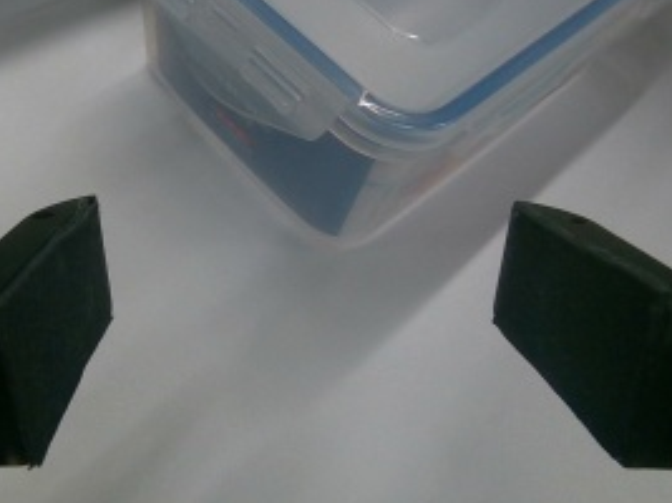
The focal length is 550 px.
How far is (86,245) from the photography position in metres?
0.090

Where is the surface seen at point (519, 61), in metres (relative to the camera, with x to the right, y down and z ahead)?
(0.047, -0.049, 0.147)

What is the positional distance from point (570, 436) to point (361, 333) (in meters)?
0.069

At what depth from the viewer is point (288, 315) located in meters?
0.168

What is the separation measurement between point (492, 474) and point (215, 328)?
0.089 m

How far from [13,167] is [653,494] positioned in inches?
8.71

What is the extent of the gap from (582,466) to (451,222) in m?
0.087

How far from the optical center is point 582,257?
0.091 m

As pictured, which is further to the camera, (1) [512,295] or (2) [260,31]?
(2) [260,31]

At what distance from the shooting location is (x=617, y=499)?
16.8cm

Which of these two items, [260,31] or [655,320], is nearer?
[655,320]

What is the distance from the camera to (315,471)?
0.147m

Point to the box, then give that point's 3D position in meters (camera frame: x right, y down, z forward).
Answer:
(414, 59), at (0.018, -0.047, 0.135)

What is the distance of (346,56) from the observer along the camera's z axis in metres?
0.129

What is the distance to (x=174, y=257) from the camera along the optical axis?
0.167 meters

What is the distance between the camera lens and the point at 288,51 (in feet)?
0.417

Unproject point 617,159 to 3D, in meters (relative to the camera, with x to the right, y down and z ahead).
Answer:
(0.118, -0.039, 0.247)

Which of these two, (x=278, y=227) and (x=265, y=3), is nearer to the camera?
(x=265, y=3)
